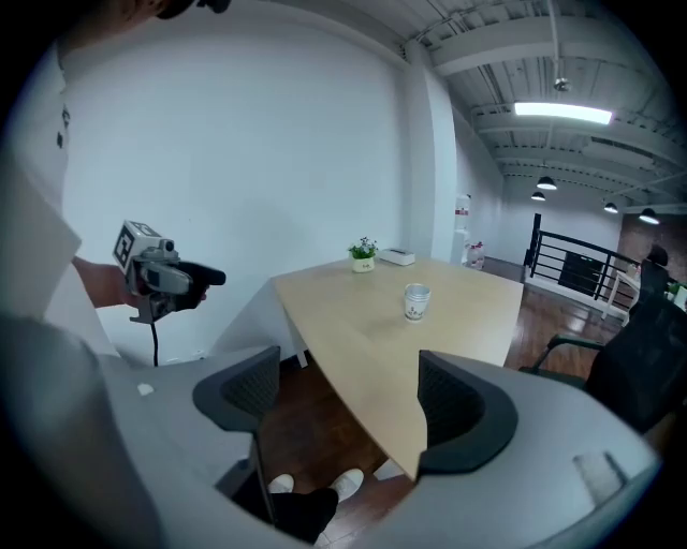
Camera-to-pixel 420,311 range?
A: 98 mm
B: 475 mm
C: 1043 mm
D: 216 mm
B: 475 mm
How far apart, point to point, are the cup located at 418,300 and pixel 441,406?
A: 436 mm
B: 810 mm
A: 436 mm
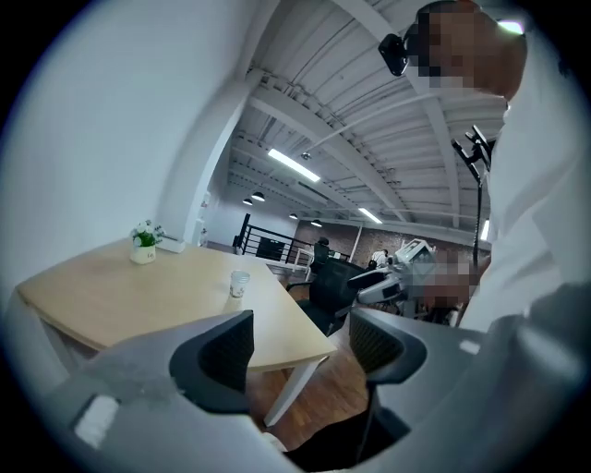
Camera-to-pixel 283,203 range?
A: 5121 mm
B: 9513 mm
C: 17670 mm
D: 32823 mm
A: 5121 mm
How far apart, point to point, are pixel 396,197 and the cup located at 239,285?
A: 2549 mm
B: 3998 mm
B: 3998 mm
